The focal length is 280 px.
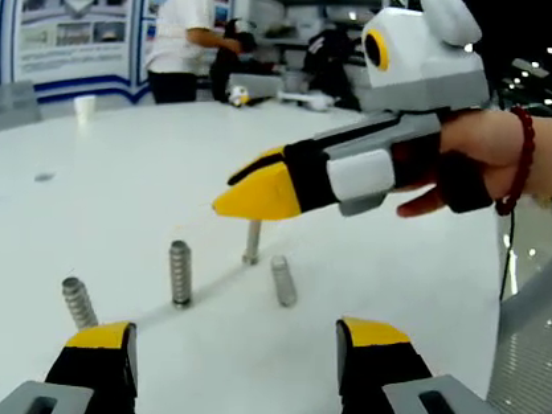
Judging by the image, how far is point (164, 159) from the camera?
47.7cm

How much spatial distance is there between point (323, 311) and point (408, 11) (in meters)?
0.225

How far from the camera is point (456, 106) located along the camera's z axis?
0.126 metres

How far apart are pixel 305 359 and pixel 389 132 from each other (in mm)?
155

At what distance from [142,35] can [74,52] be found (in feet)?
1.899

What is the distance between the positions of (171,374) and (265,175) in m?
0.138

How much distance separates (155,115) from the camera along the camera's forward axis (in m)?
0.846

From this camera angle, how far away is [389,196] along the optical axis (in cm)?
46.6

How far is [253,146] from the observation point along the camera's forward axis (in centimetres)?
62.0

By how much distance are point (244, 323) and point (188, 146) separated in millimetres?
454

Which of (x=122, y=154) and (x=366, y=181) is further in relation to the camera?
(x=122, y=154)

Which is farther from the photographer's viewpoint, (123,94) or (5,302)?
(123,94)

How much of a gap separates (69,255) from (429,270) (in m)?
0.385

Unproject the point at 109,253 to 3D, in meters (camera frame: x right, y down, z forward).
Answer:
(-0.159, 0.048, 0.235)

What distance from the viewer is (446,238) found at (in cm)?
35.8

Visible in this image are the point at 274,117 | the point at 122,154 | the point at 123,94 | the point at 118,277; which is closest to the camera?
the point at 118,277

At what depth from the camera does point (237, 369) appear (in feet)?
0.533

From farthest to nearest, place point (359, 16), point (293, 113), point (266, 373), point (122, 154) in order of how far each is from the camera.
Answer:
1. point (359, 16)
2. point (293, 113)
3. point (122, 154)
4. point (266, 373)

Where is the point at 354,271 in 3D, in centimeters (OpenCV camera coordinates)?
(8.1, 6.6, 27.4)

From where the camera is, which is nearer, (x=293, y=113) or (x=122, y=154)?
(x=122, y=154)

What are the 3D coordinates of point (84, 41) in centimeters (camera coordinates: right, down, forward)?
(-134.4, -120.5, 141.3)

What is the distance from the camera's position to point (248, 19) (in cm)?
238.6

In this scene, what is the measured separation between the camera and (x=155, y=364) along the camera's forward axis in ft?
0.496
